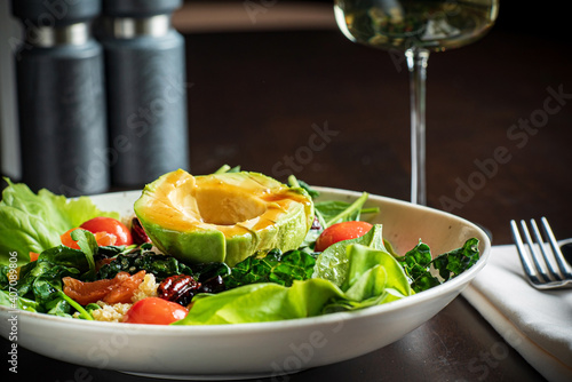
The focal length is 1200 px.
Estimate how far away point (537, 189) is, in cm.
88.5
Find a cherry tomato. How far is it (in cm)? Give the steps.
Position in the image: (155, 311)
Endpoints: (125, 315), (188, 310)
Size in pixels = sqrt((188 - 125)^2 + (315 - 310)^2) = 63 px
Physical size: about 2.7 cm
Depth = focal length * physical size / size in pixels = 1200 * 2.7 / 63 = 51.4 cm
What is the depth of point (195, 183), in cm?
60.8
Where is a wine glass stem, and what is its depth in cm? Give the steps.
Position in the image: (418, 121)
Endpoints: (416, 48), (418, 204)
Size in pixels = sqrt((418 - 416)^2 + (204 - 48)^2) = 156 px
Physical size: about 10.5 cm
Depth = focal length * physical size / size in pixels = 1200 * 10.5 / 156 = 80.8 cm
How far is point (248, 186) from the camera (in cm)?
60.9
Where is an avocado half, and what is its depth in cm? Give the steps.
Position in the image: (223, 215)
Endpoints: (136, 213), (312, 217)
Size in pixels = sqrt((312 - 136)^2 + (217 - 213)^2) = 176 px
Physical size: about 8.6 cm
Depth = focal length * physical size / size in pixels = 1200 * 8.6 / 176 = 58.6 cm
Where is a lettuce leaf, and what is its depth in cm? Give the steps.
Position in the image: (307, 294)
Endpoints: (174, 324), (405, 276)
Size in pixels = sqrt((405 - 174)^2 + (324 - 276)^2) = 236 px
Physical size: about 9.7 cm
Depth = focal length * physical size / size in pixels = 1200 * 9.7 / 236 = 49.3 cm
